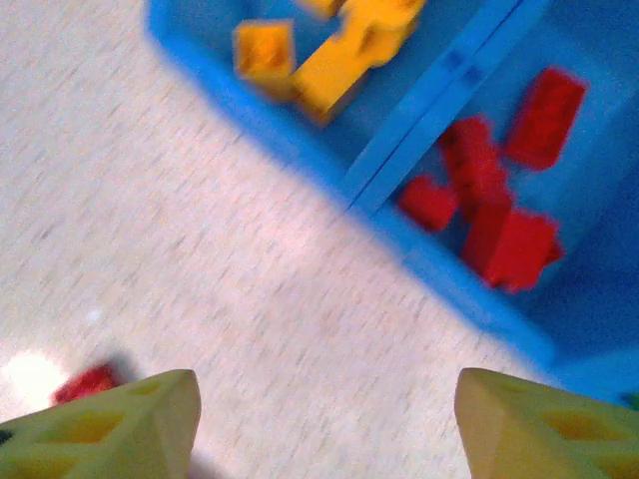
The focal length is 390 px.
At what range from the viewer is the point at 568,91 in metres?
0.265

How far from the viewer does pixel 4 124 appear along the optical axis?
10.34 inches

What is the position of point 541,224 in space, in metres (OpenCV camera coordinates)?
(0.123, -0.011, 0.216)

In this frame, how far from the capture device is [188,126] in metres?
0.270

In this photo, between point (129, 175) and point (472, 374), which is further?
point (129, 175)

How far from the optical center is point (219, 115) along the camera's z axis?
27.3cm

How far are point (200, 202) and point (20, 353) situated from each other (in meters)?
0.149

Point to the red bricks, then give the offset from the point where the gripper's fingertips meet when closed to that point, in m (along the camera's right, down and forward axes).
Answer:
(494, 224), offset (0.098, -0.046, 0.130)

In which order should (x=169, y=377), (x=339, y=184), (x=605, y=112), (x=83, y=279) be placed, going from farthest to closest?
(x=605, y=112)
(x=83, y=279)
(x=339, y=184)
(x=169, y=377)

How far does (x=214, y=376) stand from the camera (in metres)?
0.254

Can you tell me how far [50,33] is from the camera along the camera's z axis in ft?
0.891

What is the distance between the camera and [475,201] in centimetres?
25.3

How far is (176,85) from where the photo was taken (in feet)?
0.896

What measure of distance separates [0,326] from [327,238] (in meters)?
0.219

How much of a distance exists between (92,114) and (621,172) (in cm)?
37.7

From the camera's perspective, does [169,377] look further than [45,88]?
No

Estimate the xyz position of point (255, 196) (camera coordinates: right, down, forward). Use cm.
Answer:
(-4.5, -3.2, 26.8)

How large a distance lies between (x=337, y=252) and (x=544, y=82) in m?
0.184
